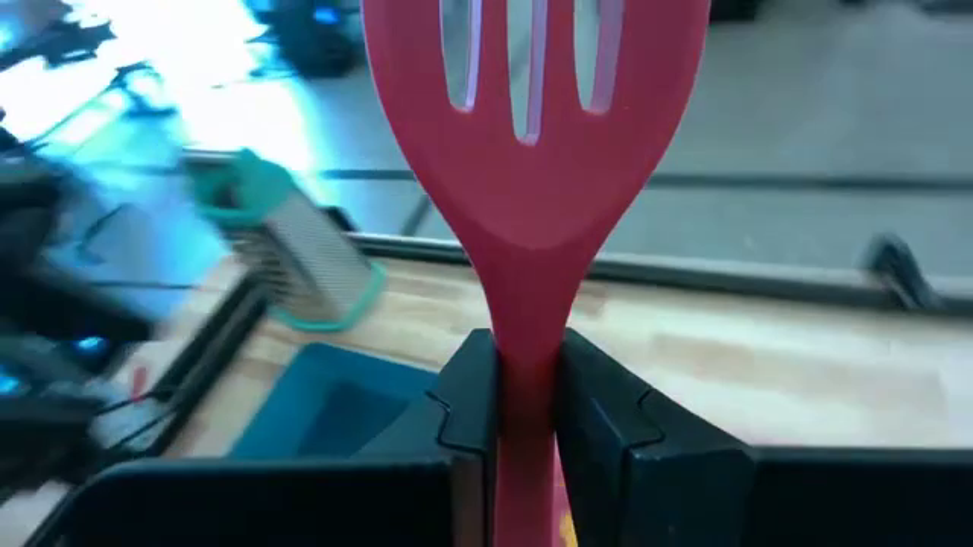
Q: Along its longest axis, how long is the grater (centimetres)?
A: 26.0
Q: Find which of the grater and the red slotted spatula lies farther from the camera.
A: grater
